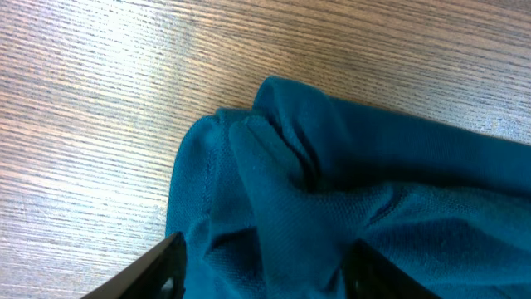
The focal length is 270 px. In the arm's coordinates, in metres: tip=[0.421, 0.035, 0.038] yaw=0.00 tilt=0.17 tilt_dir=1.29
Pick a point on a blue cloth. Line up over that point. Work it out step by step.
Blue cloth: at (312, 171)
Going straight down, the gripper lands at: (261, 227)
Offset right in the picture ≈ 0.023 m
Offset up in the picture ≈ 0.015 m
Picture right, in the arm's axes = (cos(yaw), sin(yaw)) = (cos(0.00), sin(0.00)) = (1.000, 0.000)
Picture up, in the arm's axes = (-sin(yaw), cos(yaw)) = (0.000, 1.000)
Move = offset right × picture right + offset up × picture up = 0.023 × (1.000, 0.000) + 0.015 × (0.000, 1.000) = (0.023, 0.015) m
New position = tip + move = (0.421, 0.035) + (0.023, 0.015) = (0.444, 0.050) m
Distance to move = √(0.023² + 0.015²) = 0.027 m
Lined up already (within 0.02 m)? 0.027 ≥ 0.02, so no
